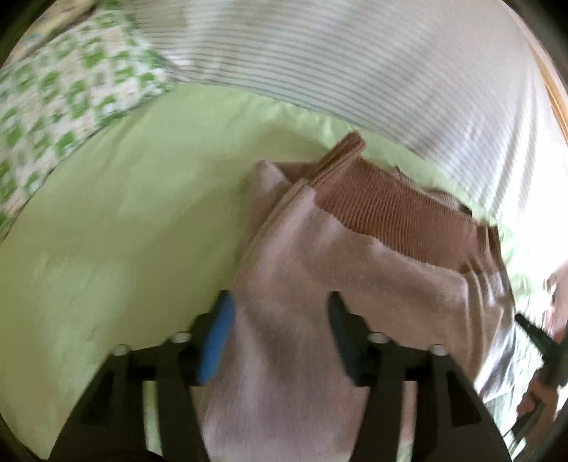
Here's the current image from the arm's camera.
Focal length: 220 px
- Straight-line distance, the point @ [320, 284] to the white striped cloth @ [355, 64] in mm? A rough figure will do.
- about 269 mm
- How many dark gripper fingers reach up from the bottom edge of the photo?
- Two
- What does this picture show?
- A partly folded brownish-grey piece of fabric lies on a light green sheet, with dark gripper fingers in the foreground and white and patterned fabrics behind it.
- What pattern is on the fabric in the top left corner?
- It has a green leaf-like print on a white background.
